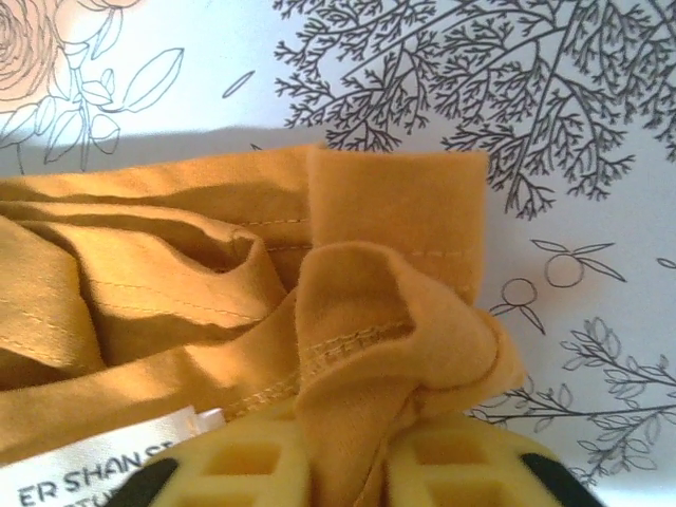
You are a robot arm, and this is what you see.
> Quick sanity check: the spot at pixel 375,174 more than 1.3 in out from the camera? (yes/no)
Yes.
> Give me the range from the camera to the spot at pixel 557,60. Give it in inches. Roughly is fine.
Roughly 3 in from the viewpoint.
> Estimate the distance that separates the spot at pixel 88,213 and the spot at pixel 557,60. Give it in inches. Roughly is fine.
~4 in
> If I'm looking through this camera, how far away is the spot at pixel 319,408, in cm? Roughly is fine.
Around 7 cm.
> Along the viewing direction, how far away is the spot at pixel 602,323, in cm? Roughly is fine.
That's 8 cm.
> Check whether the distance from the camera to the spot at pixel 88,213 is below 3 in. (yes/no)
No.
